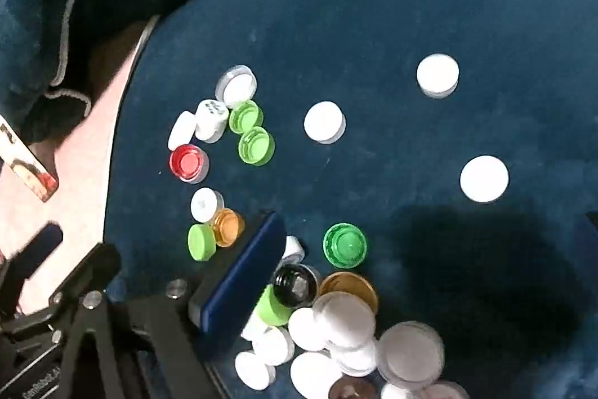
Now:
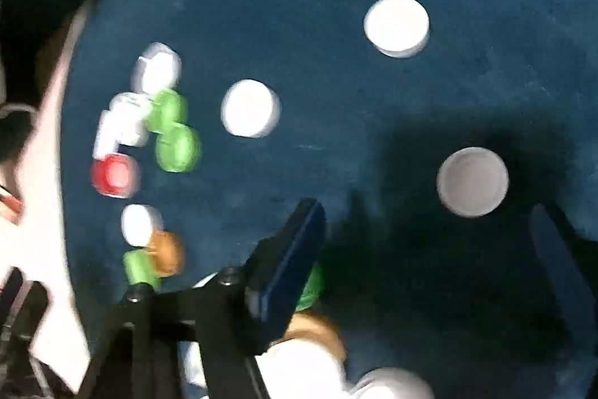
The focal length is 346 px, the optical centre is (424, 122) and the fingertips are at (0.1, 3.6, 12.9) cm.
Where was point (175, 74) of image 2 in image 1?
[254, 90]
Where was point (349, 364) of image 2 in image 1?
[379, 317]
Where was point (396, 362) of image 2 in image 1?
[417, 317]
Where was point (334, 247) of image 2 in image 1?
[378, 226]
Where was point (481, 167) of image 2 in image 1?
[491, 168]
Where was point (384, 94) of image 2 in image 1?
[424, 121]
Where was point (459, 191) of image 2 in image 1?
[475, 185]
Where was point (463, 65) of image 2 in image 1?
[480, 104]
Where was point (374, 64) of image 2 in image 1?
[418, 100]
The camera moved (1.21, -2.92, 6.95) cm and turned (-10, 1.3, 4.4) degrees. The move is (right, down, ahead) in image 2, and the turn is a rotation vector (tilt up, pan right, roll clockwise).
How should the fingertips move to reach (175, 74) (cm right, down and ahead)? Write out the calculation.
Match in image 1: (254, 90)
Lens distortion: too large to triangulate
Depth ≈ 19.0 cm
Right of the camera ≈ -17.1 cm
Down from the camera ≈ -3.3 cm
From the fingertips = (right, down, depth) - fingertips = (-17.1, -3.3, 19.0) - (0.1, 3.6, 12.9) = (-17.2, -6.9, 6.1) cm
Between the fingers? no
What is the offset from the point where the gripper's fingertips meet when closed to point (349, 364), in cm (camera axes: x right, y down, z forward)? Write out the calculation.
Match in image 1: (379, 317)
Lens distortion: too large to triangulate
Depth ≈ 13.7 cm
Right of the camera ≈ -3.7 cm
Down from the camera ≈ 12.0 cm
From the fingertips = (right, down, depth) - fingertips = (-3.7, 12.0, 13.7) - (0.1, 3.6, 12.9) = (-3.8, 8.4, 0.8) cm
Between the fingers? no
